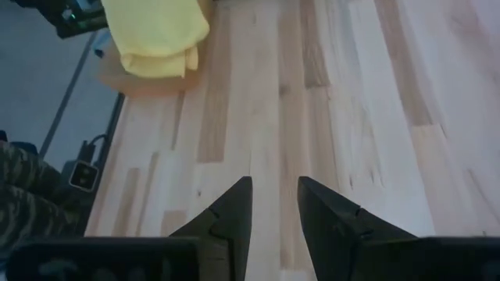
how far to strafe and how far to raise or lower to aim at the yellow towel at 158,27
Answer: 16.2 centimeters to the left and 8.6 centimeters up.
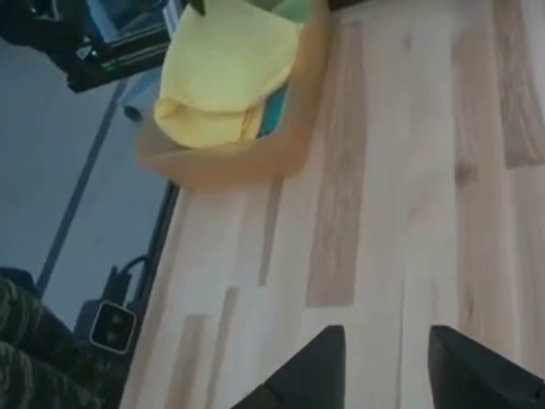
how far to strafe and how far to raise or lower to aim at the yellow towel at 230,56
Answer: 12.5 centimeters to the left and 8.5 centimeters up.
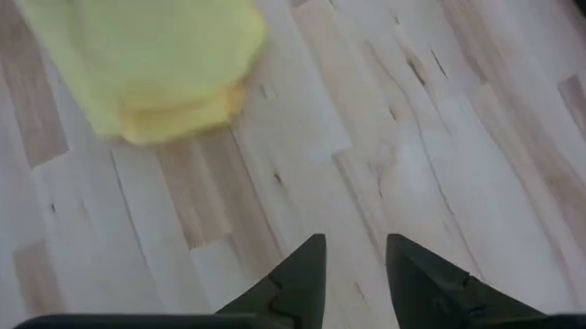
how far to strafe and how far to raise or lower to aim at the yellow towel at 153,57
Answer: 15.7 centimeters to the left and 6.1 centimeters up.
